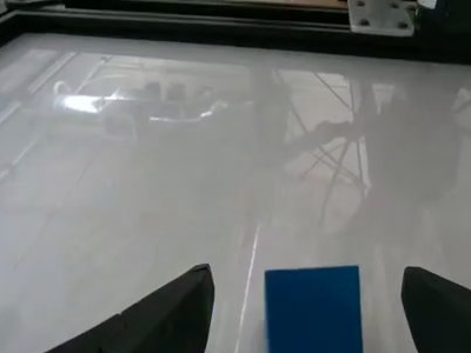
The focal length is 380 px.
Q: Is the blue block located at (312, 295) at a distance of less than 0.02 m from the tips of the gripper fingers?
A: Yes.
